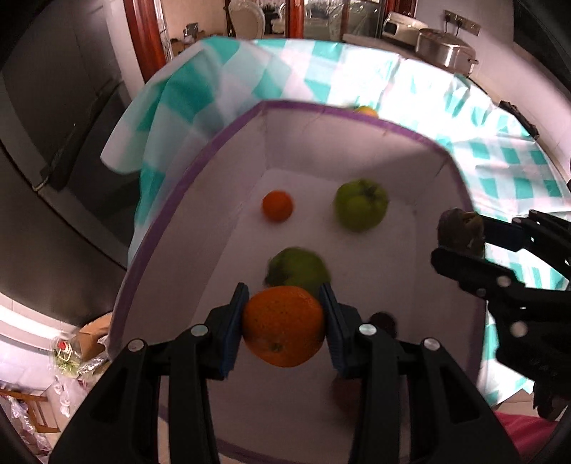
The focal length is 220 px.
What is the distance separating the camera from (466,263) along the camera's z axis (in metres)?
0.083

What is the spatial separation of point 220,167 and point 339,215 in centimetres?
14.2

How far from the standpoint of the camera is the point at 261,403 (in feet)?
0.553

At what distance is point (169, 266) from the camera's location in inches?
6.38

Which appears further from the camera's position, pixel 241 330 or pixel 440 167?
pixel 440 167

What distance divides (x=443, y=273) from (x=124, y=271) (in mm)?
658

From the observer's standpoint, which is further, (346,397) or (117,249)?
(117,249)

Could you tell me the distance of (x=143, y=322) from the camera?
13.2 centimetres

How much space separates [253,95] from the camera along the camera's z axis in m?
0.247

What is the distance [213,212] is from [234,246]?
5.5 cm

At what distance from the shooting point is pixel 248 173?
26.8 cm

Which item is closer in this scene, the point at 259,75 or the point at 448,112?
the point at 259,75

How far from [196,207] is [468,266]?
206mm

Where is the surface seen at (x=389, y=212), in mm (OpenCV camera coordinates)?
(147, -31, 281)

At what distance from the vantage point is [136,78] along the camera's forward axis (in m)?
0.591

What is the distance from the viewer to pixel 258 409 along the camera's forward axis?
0.541ft

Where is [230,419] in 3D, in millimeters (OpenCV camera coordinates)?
(-54, 184, 157)

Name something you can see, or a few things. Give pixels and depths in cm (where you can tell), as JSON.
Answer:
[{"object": "brushed metal pot", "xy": [446, 48]}, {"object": "bin", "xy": [200, 168], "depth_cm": 18.0}, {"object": "round orange", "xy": [284, 326], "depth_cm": 8.5}]
